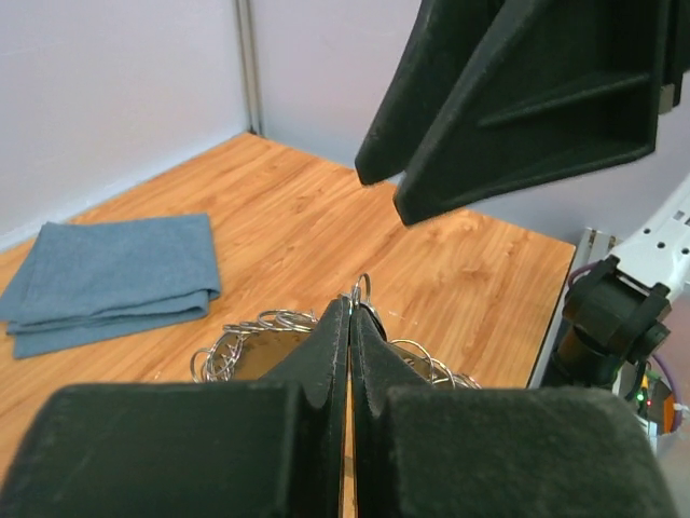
1. Quick one: depth of point x=509, y=157, in inches? Leave out the unit.
5.1
2. Find the depth of point x=221, y=55. In inches, please. Leave out the unit.
32.8
3. In this image, is point x=624, y=155 over 2 inches away from the camera? (Y/N)
Y.
